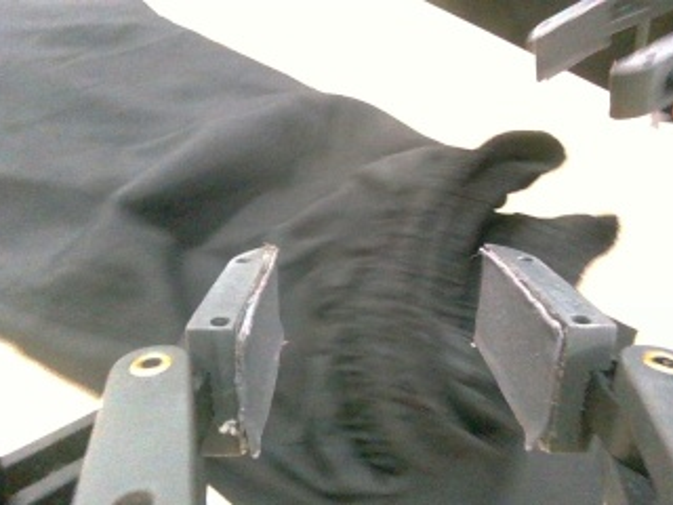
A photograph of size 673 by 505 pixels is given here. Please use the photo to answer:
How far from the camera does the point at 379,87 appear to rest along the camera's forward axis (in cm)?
38.6

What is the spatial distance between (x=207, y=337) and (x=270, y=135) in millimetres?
220

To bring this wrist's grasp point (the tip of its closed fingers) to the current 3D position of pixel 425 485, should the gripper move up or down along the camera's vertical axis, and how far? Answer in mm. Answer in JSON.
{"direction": "down", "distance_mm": 79}

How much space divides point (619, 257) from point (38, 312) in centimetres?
33.0

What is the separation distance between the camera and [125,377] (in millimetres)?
65

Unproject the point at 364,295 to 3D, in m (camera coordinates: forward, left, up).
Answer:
(0.215, -0.013, -0.020)

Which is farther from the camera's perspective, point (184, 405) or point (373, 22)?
point (373, 22)

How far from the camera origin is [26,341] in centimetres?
18.6

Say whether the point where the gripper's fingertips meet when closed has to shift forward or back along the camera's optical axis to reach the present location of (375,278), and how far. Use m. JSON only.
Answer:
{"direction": "forward", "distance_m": 0.107}

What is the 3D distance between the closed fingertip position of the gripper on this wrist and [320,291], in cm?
10.9

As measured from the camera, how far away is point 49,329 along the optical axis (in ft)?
0.619

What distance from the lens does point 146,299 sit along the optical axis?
0.659 ft

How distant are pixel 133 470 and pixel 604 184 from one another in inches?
15.46

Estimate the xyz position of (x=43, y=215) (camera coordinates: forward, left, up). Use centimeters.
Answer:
(22.2, 14.4, 1.8)

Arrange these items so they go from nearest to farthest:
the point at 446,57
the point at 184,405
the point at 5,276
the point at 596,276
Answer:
the point at 184,405
the point at 5,276
the point at 596,276
the point at 446,57

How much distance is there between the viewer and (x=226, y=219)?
9.63 inches

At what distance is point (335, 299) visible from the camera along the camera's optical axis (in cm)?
21.5

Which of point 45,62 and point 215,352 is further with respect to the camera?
point 45,62

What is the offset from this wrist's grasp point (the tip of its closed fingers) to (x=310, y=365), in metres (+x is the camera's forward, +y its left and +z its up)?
(0.083, 0.021, -0.041)

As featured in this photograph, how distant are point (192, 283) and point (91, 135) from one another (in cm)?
11.8

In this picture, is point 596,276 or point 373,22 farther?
point 373,22

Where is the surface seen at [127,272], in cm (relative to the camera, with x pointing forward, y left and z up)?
(20.4, 9.4, -0.9)

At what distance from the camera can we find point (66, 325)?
19.0 cm

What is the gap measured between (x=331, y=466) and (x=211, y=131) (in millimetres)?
192

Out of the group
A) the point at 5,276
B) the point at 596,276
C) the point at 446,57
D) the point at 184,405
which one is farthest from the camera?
the point at 446,57

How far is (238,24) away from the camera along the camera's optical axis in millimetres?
410

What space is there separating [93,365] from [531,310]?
17.4 cm
